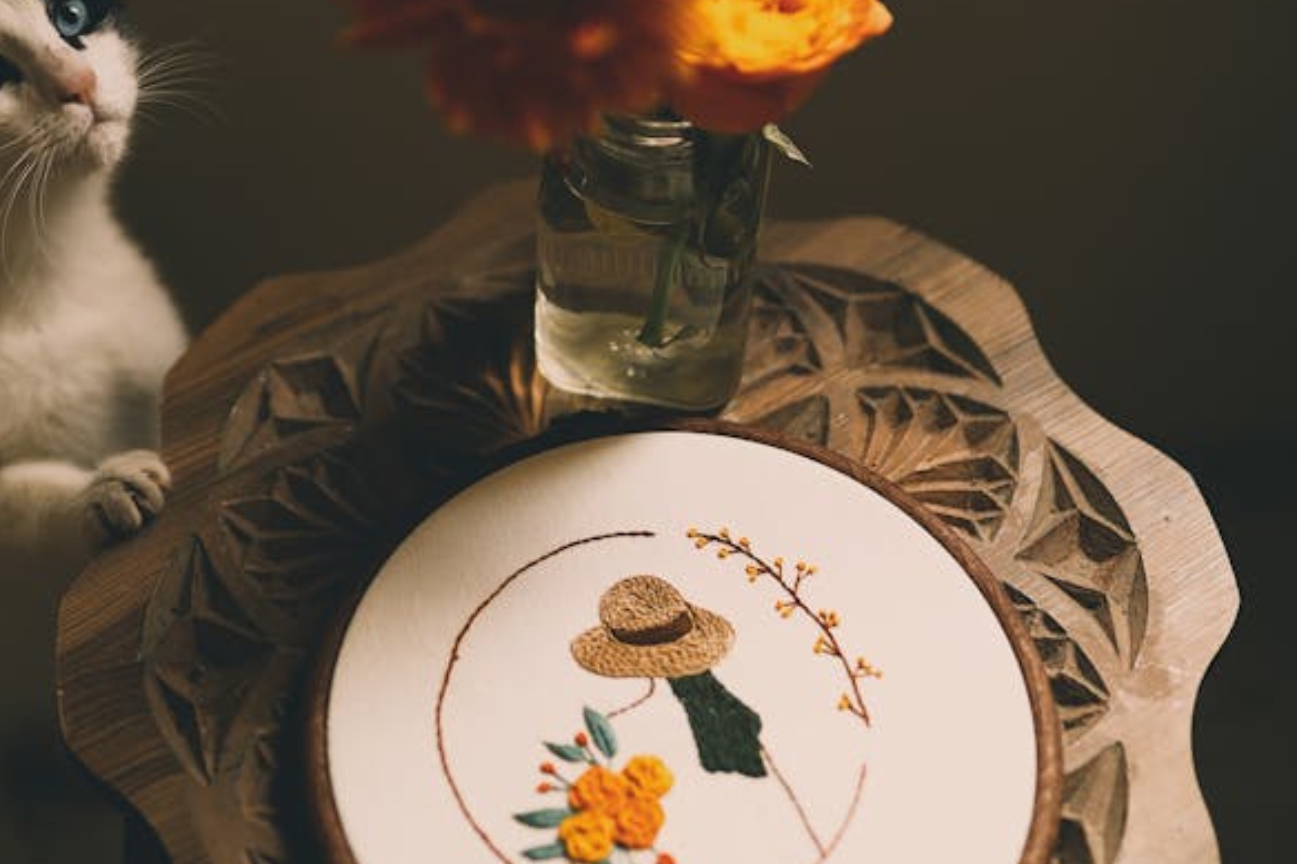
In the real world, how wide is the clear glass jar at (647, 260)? 6.4 cm
